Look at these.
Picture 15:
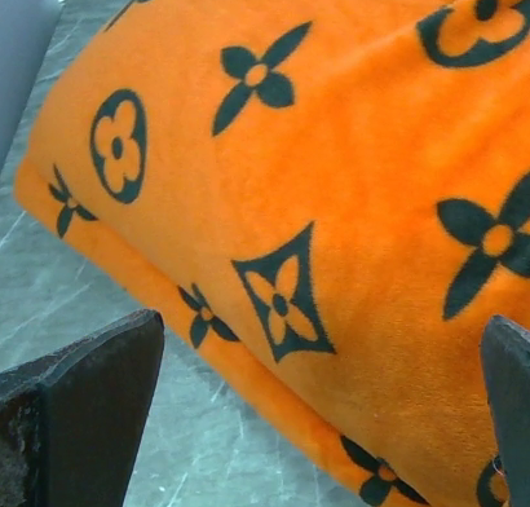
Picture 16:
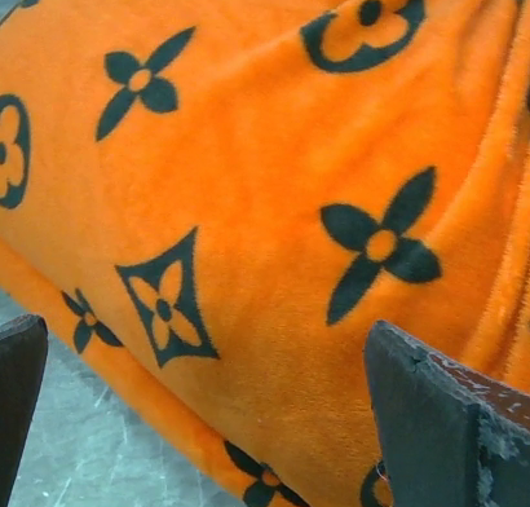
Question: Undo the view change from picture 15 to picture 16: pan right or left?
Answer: Left.

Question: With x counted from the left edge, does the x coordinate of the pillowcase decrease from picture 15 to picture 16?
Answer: Yes.

